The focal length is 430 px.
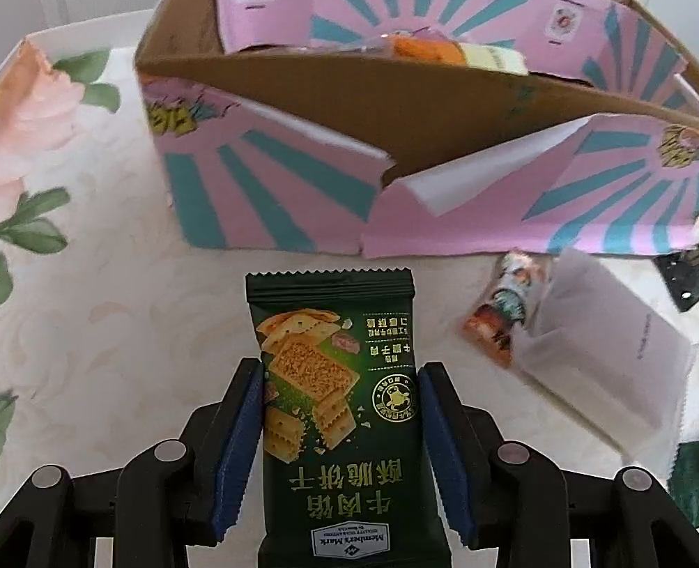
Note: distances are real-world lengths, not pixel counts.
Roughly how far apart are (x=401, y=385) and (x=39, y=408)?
15.4 cm

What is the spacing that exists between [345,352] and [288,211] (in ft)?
0.254

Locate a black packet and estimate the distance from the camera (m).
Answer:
(695,272), 0.217 m

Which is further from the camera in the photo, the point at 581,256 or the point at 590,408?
the point at 581,256

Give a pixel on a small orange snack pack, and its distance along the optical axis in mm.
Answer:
(507, 304), 189 mm

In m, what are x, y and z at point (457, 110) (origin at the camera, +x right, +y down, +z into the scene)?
(0.036, -0.057, 0.131)

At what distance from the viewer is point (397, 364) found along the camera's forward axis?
119mm

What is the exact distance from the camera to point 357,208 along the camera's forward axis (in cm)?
17.4

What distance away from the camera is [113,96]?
0.244 meters

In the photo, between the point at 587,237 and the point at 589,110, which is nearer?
the point at 589,110

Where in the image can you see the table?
(78, 339)

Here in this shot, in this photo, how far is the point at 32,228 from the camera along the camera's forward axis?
0.616ft

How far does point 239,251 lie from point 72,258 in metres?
0.088

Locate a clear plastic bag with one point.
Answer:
(614, 352)

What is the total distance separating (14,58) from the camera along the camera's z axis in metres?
0.208

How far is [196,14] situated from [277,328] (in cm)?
15.2

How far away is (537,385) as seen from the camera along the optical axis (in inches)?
7.05

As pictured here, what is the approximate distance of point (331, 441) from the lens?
4.29 inches

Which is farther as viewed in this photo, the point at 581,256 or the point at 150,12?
the point at 150,12

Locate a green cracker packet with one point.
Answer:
[343, 429]

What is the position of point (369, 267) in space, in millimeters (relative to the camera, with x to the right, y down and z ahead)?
(9, -8, 199)

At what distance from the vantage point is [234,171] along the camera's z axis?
0.150m
